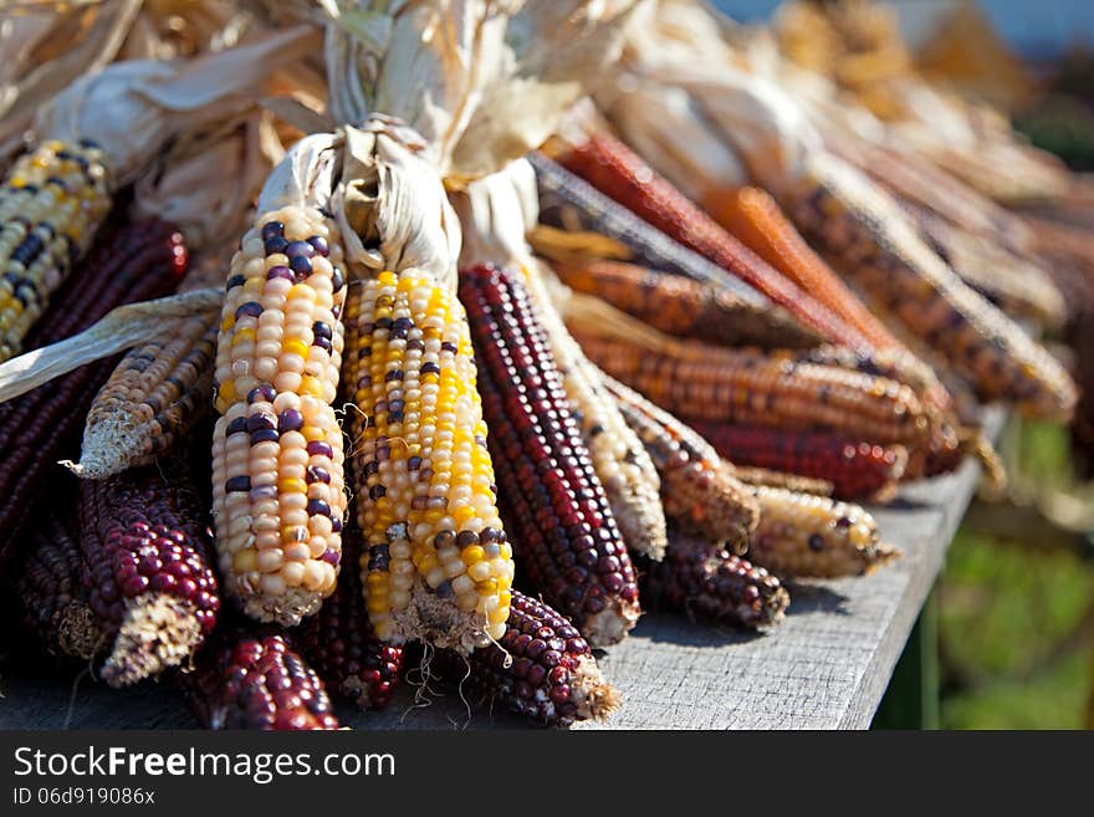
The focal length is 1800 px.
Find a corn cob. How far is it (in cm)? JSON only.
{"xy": [280, 419], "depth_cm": 53.6}
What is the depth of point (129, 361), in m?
0.584
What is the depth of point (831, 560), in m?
0.663
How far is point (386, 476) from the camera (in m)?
0.550
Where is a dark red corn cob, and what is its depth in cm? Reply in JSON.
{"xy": [546, 464], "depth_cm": 59.3}
